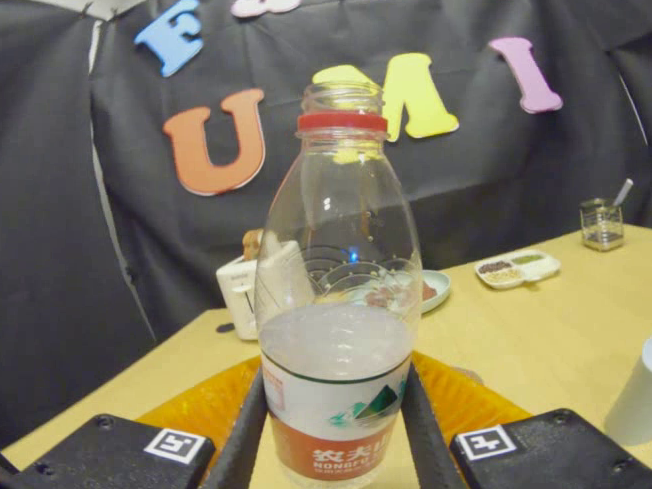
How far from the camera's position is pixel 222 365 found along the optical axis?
0.49 meters

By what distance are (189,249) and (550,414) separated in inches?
36.37

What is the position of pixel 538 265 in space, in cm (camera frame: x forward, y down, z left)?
(55.2, 5.2, -42.0)

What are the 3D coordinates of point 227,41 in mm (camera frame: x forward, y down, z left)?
(812, -731, 317)

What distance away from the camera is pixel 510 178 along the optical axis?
0.76 metres

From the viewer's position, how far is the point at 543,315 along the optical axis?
383 mm

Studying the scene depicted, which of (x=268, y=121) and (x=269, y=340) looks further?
(x=268, y=121)

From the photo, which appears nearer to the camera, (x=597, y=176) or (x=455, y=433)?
(x=455, y=433)

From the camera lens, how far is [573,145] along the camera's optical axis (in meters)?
0.73

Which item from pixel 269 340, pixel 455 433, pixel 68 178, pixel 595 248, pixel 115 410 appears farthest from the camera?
pixel 68 178

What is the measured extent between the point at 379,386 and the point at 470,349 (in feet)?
1.08

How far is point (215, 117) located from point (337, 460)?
3.087 feet

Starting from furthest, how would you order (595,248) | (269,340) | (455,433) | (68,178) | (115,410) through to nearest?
(68,178)
(595,248)
(115,410)
(269,340)
(455,433)

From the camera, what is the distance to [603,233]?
0.51 meters

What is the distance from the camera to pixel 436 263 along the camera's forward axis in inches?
31.31

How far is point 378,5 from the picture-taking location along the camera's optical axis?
75.8cm

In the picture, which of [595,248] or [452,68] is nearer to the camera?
[595,248]

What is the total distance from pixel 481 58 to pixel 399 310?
100.0 cm

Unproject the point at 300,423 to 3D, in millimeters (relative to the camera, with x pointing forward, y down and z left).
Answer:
(107, 78, 10)

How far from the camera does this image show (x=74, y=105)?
2.407ft

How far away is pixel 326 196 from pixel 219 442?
96 millimetres

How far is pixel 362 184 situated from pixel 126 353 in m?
0.97

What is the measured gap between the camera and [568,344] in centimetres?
29.5
